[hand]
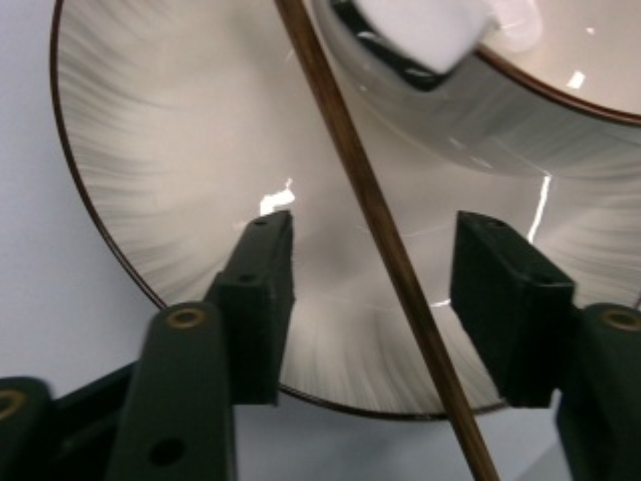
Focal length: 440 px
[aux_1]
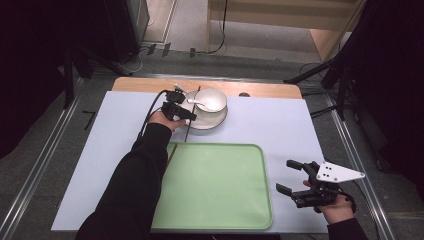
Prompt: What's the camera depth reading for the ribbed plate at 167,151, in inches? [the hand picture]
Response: about 4.8in

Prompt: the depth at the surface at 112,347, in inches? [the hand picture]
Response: about 4.6in

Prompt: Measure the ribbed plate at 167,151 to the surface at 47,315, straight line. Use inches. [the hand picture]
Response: about 2.1in

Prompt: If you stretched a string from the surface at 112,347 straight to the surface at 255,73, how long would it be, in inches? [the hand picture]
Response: about 3.6in

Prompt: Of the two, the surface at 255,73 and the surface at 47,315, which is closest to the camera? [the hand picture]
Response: the surface at 47,315

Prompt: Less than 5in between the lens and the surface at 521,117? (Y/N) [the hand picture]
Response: Y

